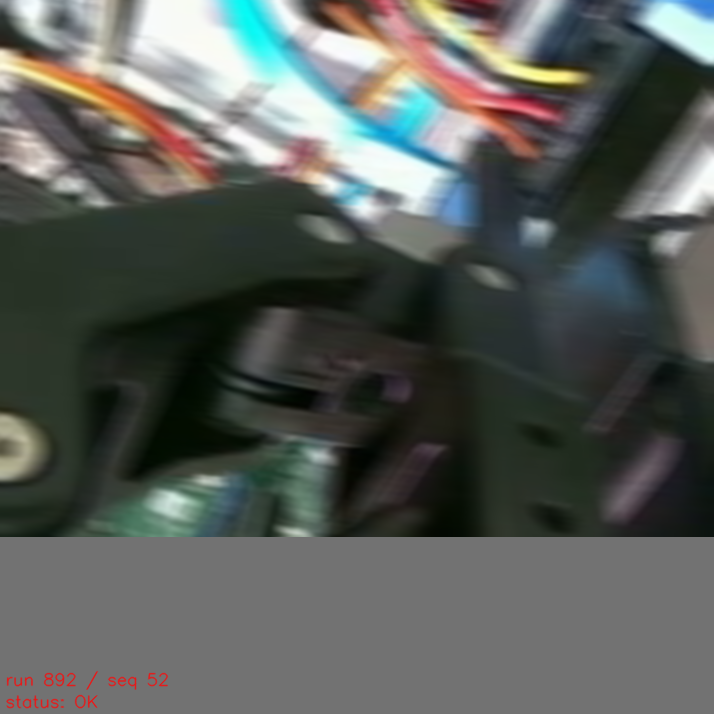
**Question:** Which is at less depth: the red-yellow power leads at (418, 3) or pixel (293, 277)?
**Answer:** pixel (293, 277)

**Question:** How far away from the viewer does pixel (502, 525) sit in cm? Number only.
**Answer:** 7.8

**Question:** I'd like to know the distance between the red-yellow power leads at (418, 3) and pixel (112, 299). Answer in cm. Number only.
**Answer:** 9.9

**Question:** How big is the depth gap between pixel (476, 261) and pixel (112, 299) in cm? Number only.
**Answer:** 3.3

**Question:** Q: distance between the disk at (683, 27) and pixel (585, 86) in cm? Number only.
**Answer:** 2.1

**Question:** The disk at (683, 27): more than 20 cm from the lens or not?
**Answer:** nope

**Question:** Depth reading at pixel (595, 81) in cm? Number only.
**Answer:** 17.7

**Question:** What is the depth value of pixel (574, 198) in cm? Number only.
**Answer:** 18.6

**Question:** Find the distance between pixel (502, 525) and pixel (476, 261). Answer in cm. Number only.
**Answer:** 4.8

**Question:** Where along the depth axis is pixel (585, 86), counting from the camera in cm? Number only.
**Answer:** 17.8

